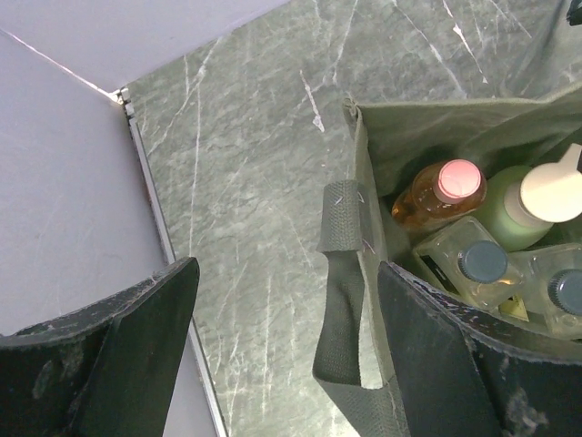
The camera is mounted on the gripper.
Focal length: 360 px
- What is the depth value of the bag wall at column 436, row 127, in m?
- Depth: 0.261 m.
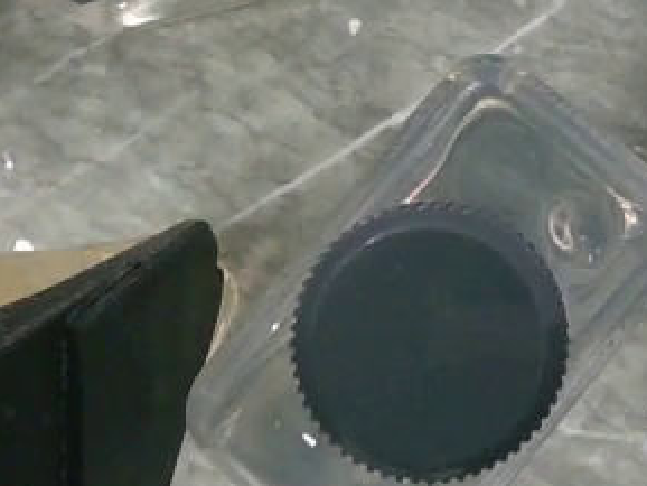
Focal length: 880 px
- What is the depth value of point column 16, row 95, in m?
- Depth: 0.313 m.
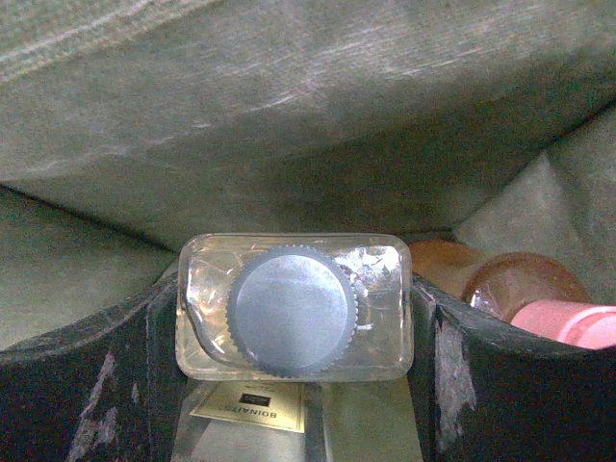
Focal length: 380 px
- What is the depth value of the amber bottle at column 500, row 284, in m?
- Depth: 0.126 m.
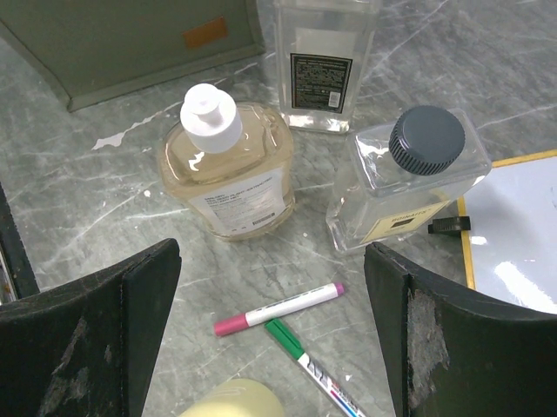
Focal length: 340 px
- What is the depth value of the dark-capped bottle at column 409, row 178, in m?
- Depth: 0.183 m.
